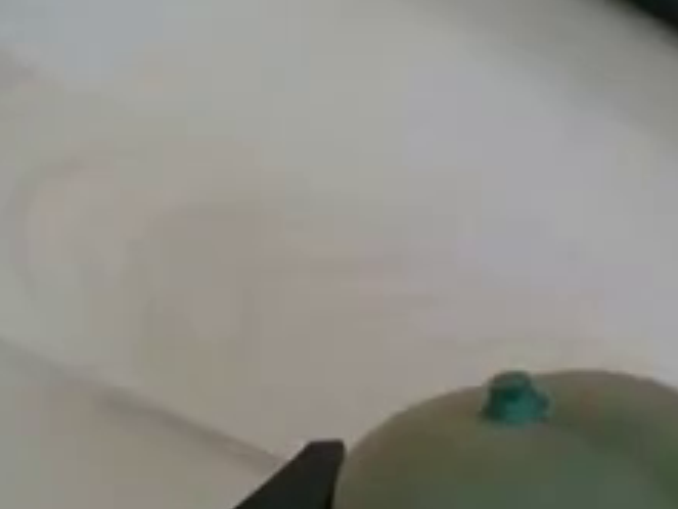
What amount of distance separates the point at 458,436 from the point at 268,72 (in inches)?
4.82

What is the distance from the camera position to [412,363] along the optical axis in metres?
0.197

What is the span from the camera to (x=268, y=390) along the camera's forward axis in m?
0.193

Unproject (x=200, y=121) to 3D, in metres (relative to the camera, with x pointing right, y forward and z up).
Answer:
(-0.025, 0.193, 0.025)

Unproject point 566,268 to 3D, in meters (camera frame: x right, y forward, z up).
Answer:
(0.047, 0.202, -0.003)

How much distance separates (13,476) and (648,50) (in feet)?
0.494

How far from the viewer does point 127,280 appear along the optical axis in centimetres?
19.1

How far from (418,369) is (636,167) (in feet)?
0.205

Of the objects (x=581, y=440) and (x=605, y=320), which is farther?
(x=605, y=320)

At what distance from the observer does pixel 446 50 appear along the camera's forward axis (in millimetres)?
199

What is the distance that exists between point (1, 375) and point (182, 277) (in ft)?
0.120

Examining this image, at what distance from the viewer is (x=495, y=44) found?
201 mm

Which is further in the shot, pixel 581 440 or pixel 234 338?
pixel 234 338

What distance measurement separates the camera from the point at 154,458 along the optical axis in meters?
0.191

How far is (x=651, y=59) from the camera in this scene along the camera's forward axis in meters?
0.205

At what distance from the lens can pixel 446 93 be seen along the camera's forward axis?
19.9 centimetres

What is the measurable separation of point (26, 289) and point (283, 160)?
53 millimetres

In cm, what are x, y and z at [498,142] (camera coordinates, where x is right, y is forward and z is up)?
(3.3, 20.0, 2.3)

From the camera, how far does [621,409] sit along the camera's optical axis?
0.086 metres

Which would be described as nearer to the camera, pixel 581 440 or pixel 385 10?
pixel 581 440
